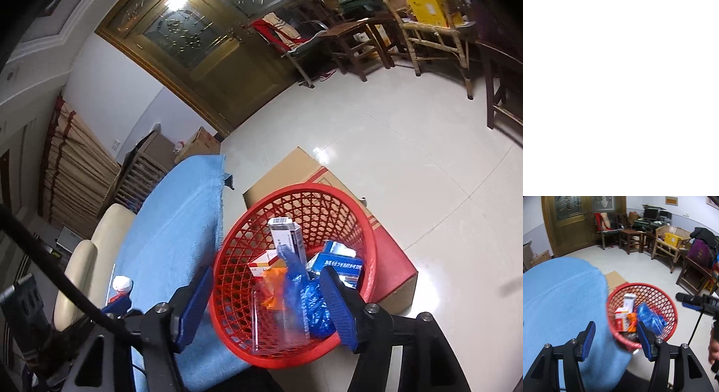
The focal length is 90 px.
(1) Looking at this photo, what's the depth of the blue cloth at pixel (555, 289)?
Solution: 267 mm
(2) Determine whether the white carton at pixel (628, 301) is positioned at a distance of less than 190 mm from the camera. Yes or no?
Solution: no
(3) Please tell me the depth of the blurred blue plastic bag at pixel (650, 318) as seen from the camera.
Solution: 276 mm
(4) Report the depth value at point (689, 262).
Solution: 895 mm
(5) How far is it from the white carton at pixel (628, 301) over to the blurred blue plastic bag at pixel (650, 318)?
Solution: 99 mm
(6) Is the camera more than 4000 mm away from point (610, 255)? Yes or no?
Solution: no
